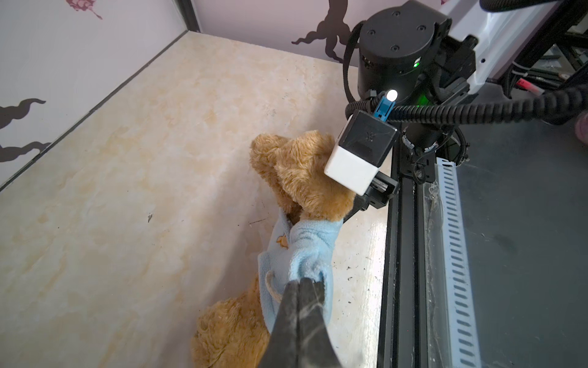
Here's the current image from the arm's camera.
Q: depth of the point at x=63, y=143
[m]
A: Around 0.444m.
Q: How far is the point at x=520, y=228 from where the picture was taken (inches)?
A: Around 14.7in.
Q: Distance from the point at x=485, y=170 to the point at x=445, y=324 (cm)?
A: Around 31.5cm.
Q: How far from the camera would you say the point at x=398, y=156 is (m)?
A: Around 0.453m.
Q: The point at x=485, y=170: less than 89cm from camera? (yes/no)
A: Yes.
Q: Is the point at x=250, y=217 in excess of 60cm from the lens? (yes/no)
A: No.
